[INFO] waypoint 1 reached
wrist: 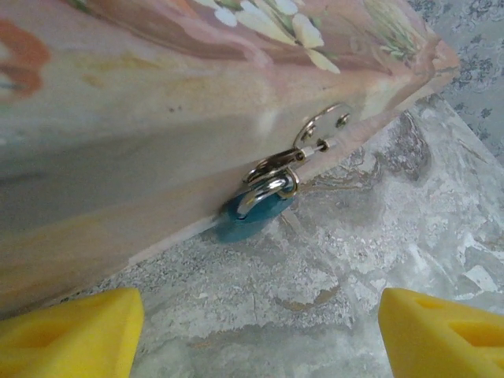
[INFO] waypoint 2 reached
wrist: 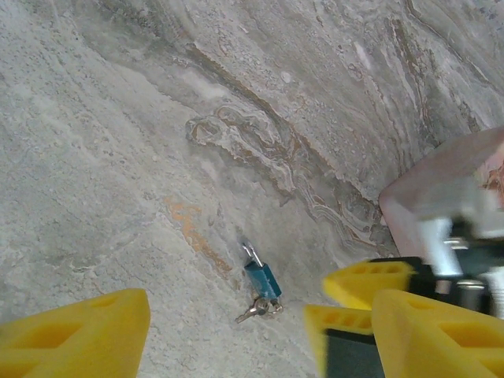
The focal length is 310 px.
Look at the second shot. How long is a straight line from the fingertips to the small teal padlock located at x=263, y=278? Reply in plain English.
About 140 millimetres.
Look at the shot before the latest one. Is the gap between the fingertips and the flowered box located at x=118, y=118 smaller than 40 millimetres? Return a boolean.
false
